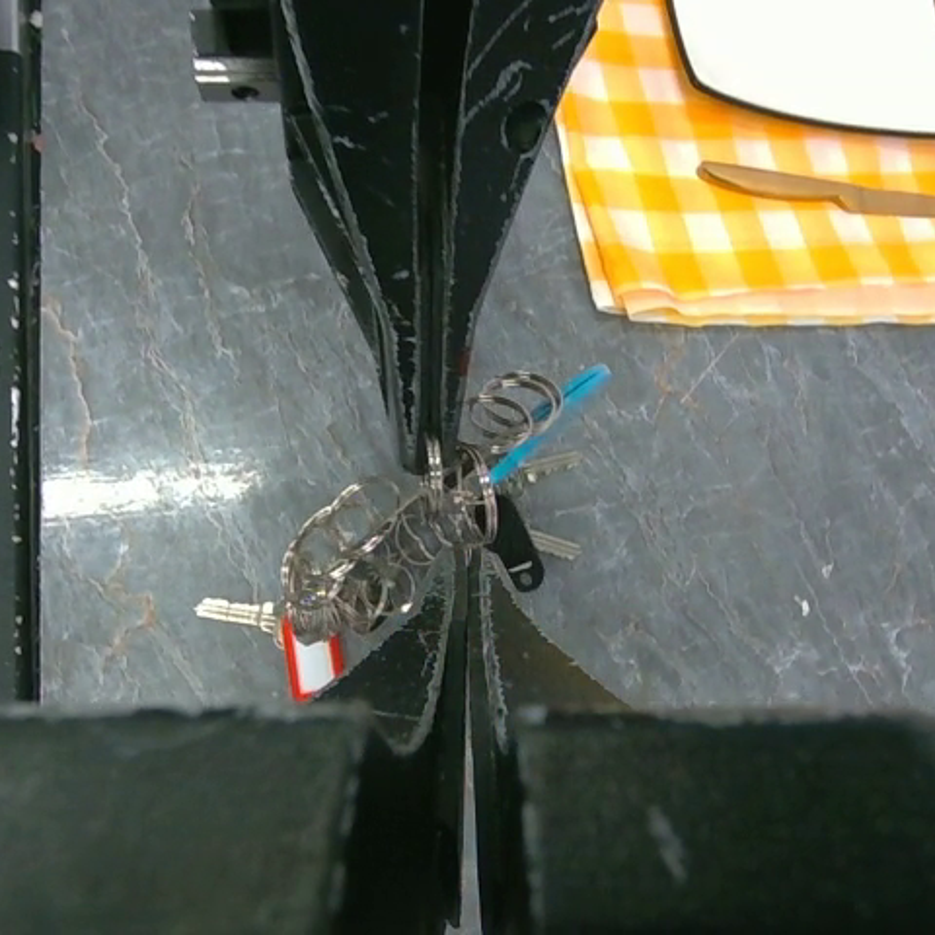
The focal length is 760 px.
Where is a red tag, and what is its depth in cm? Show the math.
Pixel: (316, 663)
Edges: (287, 661), (341, 652)
Span in pixels = √((341 - 287)² + (661 - 652)²) = 55 px
True span ≈ 2.2 cm
Distance from the camera = focal length · true span / span in pixels = 760 · 2.2 / 55 = 30.4 cm
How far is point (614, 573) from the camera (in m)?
0.364
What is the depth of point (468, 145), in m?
0.126
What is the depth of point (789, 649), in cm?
37.6
